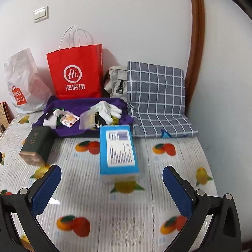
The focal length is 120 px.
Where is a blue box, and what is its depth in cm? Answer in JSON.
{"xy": [118, 150], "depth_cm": 29.4}
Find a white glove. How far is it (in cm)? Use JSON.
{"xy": [109, 110], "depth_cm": 41.5}
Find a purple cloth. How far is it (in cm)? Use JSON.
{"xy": [75, 104], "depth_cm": 52.8}
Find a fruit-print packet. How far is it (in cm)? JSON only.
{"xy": [69, 120], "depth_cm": 45.1}
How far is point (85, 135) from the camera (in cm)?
38.8
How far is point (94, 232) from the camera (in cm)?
19.6
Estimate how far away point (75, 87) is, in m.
0.500
